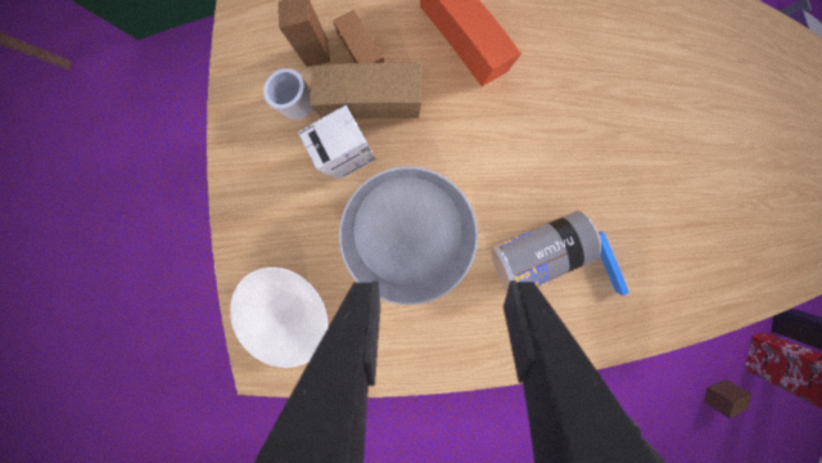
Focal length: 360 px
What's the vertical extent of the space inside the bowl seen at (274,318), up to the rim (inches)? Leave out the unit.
2
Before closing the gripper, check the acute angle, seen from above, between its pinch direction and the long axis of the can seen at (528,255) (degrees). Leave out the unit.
22
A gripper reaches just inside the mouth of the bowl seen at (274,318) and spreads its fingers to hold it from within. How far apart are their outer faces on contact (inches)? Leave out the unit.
5
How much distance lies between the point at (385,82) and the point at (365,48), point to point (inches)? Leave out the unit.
3
